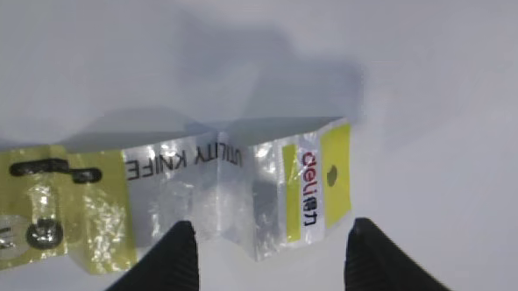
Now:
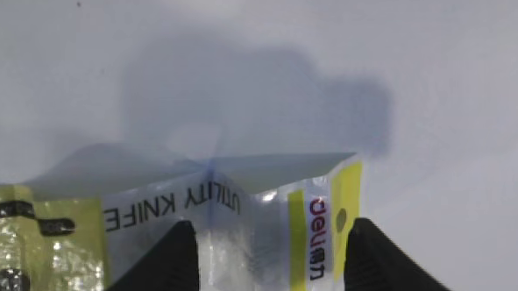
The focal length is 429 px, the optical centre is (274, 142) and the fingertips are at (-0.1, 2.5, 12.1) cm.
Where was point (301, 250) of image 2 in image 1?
[295, 198]
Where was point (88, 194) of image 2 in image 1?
[113, 147]
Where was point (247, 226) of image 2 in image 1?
[248, 178]
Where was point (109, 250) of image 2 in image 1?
[130, 196]
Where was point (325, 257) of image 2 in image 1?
[317, 205]
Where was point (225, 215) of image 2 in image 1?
[229, 168]
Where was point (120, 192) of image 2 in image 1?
[139, 147]
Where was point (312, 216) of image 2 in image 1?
[304, 168]
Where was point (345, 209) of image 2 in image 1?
[336, 166]
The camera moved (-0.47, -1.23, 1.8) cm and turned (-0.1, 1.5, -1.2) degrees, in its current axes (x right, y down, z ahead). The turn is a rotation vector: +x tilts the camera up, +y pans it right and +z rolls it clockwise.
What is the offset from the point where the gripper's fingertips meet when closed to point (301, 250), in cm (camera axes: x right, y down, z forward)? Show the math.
In image 1: (295, 198)
Lens distortion: small
Corrected for the turn = (295, 198) rotated by (0.1, -1.5, 1.2) degrees = (283, 197)
Parallax in y = 197 − 250 = -53 px
Pixels from centre = 197 − 142 = 55 px
Depth = (focal length × move down − pixels from centre × move ahead) / parallax = (429 × (-1.23) − 55 × 1.8) / (-53) = (-527.67 − 99) / (-53) = -626.67 / (-53) = 11.8 cm
Right of the camera = (x − centre x) × depth / focal length = (301 − 274) × 11.8 / 429 = 0.7 cm
Down from the camera = (y − centre y) × depth / focal length = (250 − 142) × 11.8 / 429 = 3.0 cm
Offset = (right, down, depth) − fingertips = (0.7, 3.0, 11.8) − (-0.1, 2.5, 12.1) = (0.8, 0.5, -0.3) cm
Would the fingertips close on that exact spot? yes
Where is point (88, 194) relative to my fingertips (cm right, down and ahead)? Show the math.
In image 1: (113, 147)
Lens distortion: small
Corrected for the turn = (113, 147) rotated by (0.1, -1.5, 1.2) degrees = (100, 143)
Parallax in y = 143 − 194 = -51 px
Pixels from centre = 143 − 142 = 1 px
Depth = (focal length × move down − pixels from centre × move ahead) / parallax = (429 × (-1.23) − 1 × 1.8) / (-51) = (-527.67 − 1.8) / (-51) = -529.47 / (-51) = 10.4 cm
Right of the camera = (x − centre x) × depth / focal length = (88 − 274) × 10.4 / 429 = -4.5 cm
Down from the camera = (y − centre y) × depth / focal length = (194 − 142) × 10.4 / 429 = 1.3 cm
Offset = (right, down, depth) − fingertips = (-4.5, 1.3, 10.4) − (-0.1, 2.5, 12.1) = (-4.4, -1.2, -1.7) cm
Would the fingertips close on that exact spot? no
